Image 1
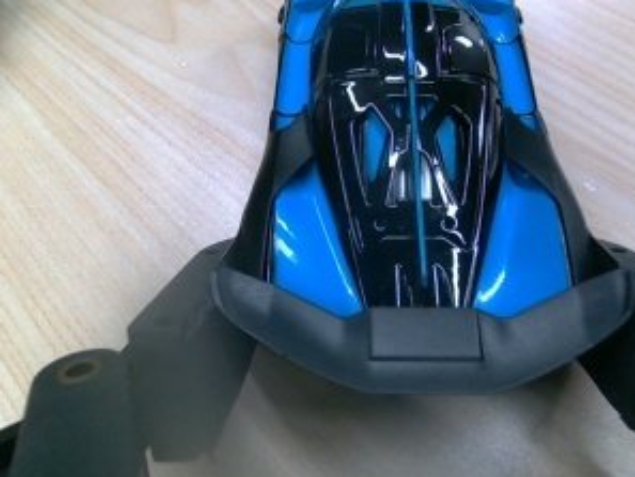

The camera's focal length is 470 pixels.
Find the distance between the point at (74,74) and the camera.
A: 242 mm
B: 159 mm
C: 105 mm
B
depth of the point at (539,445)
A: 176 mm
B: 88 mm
B
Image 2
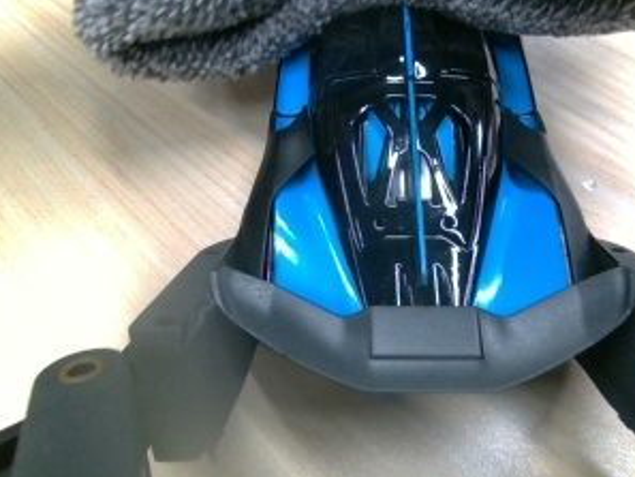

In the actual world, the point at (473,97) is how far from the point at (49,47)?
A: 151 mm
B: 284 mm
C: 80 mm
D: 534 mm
A
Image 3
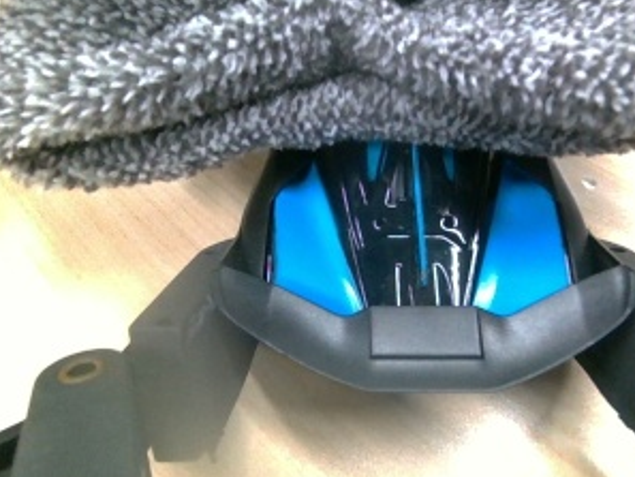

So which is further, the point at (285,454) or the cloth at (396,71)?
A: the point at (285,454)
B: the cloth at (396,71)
A
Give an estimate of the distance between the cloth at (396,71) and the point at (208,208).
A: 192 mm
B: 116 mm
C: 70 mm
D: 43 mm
C
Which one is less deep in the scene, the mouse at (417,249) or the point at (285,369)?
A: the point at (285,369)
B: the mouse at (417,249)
B
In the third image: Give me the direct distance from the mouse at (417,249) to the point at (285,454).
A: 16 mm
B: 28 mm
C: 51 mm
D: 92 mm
C
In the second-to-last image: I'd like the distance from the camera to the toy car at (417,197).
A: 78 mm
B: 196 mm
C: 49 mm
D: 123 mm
A
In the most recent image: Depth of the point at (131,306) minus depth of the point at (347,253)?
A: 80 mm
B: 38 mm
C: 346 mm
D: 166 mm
B
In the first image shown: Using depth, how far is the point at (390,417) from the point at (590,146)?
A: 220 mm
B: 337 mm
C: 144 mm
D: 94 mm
D
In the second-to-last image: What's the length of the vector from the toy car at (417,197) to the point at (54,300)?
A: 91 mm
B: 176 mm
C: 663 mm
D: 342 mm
A
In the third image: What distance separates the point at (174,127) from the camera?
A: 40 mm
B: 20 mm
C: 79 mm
C
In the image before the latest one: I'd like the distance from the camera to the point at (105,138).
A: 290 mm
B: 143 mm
B
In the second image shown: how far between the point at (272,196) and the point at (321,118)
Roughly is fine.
19 mm
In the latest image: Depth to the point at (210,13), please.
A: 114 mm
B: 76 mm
B
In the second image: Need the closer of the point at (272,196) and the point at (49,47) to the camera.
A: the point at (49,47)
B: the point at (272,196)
B
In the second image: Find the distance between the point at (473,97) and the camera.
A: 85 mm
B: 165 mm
A
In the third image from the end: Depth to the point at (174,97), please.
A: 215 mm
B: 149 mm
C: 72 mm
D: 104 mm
B
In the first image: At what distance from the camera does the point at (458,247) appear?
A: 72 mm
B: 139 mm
A
